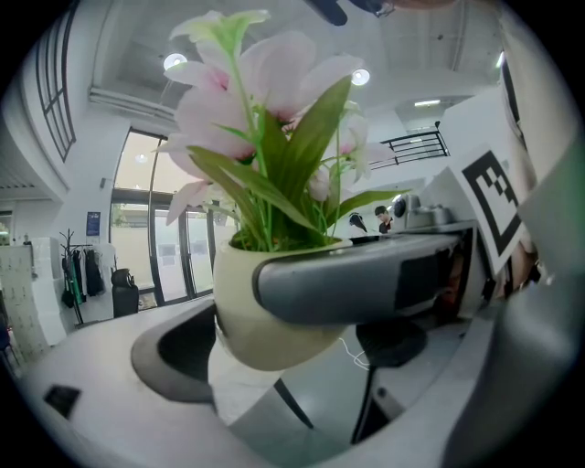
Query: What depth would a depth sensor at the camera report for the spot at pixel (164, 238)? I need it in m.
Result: 2.6 m
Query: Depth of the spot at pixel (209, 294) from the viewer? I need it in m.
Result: 3.2 m
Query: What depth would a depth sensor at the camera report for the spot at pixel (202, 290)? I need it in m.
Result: 3.1 m
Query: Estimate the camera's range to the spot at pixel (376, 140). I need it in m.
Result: 3.3 m
